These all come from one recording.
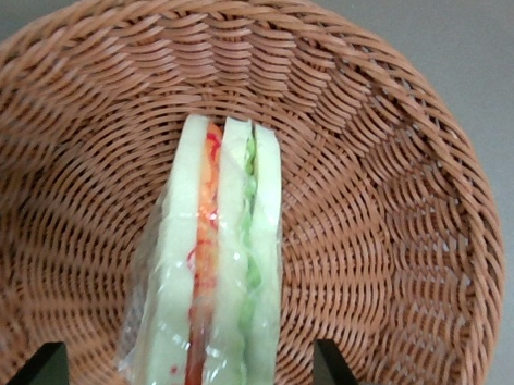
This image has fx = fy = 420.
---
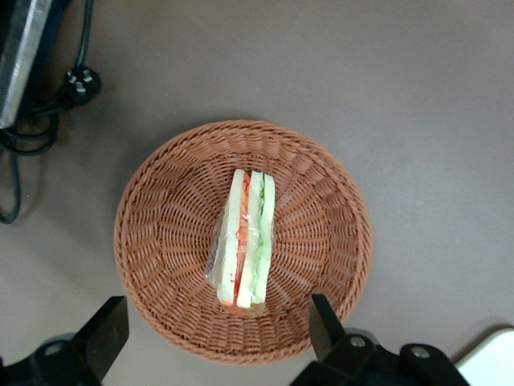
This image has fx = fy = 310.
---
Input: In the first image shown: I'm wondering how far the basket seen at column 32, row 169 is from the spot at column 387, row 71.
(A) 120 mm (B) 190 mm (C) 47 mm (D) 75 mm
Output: (B)
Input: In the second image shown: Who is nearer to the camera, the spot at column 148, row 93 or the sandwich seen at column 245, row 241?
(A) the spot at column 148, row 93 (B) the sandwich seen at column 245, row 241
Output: (B)
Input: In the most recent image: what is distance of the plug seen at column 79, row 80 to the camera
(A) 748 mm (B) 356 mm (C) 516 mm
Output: (B)
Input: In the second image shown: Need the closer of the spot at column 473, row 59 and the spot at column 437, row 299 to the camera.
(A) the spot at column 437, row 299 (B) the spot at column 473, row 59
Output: (B)
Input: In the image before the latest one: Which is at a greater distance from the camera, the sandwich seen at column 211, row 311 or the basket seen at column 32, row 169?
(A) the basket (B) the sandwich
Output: (A)
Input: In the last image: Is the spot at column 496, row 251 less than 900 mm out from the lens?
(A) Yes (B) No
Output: (A)
